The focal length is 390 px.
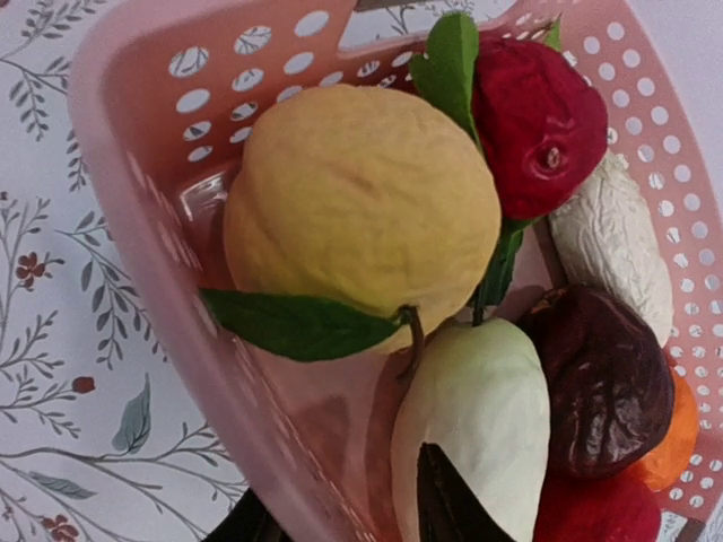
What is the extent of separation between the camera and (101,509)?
0.107m

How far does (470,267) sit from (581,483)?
0.120 meters

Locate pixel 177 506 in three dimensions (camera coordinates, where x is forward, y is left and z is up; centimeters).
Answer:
(11.8, 7.0, -9.3)

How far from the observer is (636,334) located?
0.123 metres

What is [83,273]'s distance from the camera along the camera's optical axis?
0.116 m

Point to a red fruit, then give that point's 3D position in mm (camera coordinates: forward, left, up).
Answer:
[537, 124], at (105, -55, 44)

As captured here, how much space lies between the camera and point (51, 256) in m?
0.112

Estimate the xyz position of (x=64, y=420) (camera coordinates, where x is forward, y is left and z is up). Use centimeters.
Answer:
(10.7, 11.0, -5.8)

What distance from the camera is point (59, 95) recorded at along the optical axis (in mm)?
115

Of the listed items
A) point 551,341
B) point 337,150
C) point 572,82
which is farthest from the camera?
point 551,341

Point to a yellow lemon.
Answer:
[362, 204]

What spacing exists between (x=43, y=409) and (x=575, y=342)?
7.92 inches

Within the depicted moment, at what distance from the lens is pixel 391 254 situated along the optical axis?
0.087 metres

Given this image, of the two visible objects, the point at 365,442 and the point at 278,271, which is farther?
the point at 365,442

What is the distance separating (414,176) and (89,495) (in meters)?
0.162

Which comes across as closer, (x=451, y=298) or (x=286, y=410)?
(x=451, y=298)

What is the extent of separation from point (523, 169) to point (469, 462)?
8.9cm

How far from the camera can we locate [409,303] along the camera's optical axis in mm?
92

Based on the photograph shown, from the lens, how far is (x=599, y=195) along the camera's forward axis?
137mm
